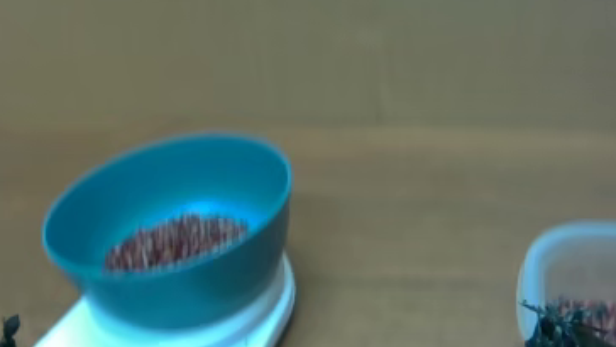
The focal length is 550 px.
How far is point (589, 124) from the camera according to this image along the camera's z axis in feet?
1.918

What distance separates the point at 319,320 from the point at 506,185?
23.0cm

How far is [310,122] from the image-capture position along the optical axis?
69.1 cm

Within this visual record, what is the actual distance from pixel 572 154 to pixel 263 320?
358mm

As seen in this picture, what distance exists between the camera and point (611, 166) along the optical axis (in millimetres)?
521

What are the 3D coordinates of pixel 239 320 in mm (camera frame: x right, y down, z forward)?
(-44, 92, 349)

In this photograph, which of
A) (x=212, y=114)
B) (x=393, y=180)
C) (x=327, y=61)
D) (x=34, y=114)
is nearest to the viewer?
(x=393, y=180)

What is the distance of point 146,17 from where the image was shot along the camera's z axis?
69.8 cm

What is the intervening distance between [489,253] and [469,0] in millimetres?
269

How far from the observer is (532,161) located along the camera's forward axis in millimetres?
546

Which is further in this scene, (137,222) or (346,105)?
(346,105)

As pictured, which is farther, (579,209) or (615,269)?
(579,209)

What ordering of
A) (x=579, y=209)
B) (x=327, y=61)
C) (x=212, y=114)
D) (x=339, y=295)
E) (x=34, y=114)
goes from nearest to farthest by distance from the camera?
(x=339, y=295)
(x=579, y=209)
(x=327, y=61)
(x=212, y=114)
(x=34, y=114)

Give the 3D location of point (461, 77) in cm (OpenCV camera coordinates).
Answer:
(16.4, -10.5, 60.3)

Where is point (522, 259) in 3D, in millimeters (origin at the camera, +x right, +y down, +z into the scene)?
(158, 64, 427)

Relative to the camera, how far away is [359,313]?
1.297 ft

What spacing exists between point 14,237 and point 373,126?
412 mm

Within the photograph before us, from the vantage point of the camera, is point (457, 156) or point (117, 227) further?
point (457, 156)

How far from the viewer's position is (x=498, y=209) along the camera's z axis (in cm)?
48.5

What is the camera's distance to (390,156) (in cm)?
59.1

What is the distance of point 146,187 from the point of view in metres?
0.435

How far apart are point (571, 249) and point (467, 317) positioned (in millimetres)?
86

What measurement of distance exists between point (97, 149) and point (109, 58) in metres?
0.141
